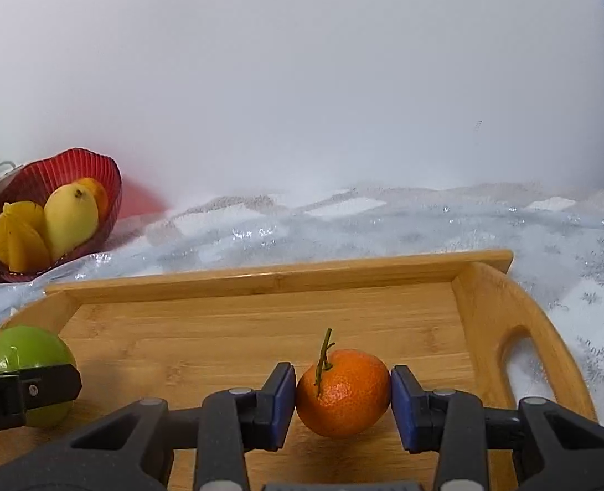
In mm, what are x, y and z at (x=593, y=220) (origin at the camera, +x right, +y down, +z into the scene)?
(274, -29, 320)

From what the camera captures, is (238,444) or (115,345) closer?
(238,444)

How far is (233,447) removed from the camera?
70 millimetres

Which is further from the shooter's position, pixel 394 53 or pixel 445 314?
pixel 394 53

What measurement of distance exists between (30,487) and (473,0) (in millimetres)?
569

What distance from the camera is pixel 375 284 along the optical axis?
0.267m

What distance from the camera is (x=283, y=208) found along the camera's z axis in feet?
1.668

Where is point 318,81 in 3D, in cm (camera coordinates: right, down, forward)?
(1.7, -21.2, 50.1)

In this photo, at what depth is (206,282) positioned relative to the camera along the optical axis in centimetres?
28.8

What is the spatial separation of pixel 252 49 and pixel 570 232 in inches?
16.92

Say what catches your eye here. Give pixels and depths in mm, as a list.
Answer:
- green fruit (25, 358): 173 mm
- orange mandarin (346, 399): 122 mm
- tray (238, 330): 252 mm

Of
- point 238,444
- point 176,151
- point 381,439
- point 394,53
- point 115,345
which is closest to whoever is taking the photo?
point 238,444

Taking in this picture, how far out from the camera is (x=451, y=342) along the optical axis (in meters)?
0.208

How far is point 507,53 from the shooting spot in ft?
1.453

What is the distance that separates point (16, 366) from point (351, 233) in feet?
0.967

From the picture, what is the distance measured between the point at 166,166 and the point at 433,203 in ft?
1.254

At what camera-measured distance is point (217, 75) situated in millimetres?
513

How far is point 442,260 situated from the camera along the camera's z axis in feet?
0.834
